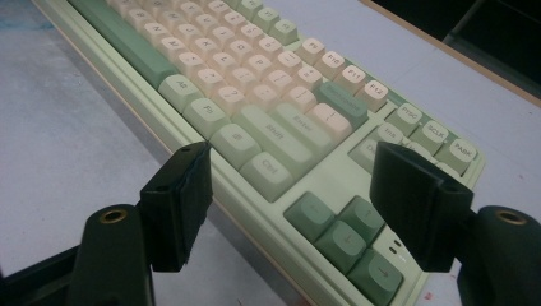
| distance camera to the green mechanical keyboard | 15.6 cm |
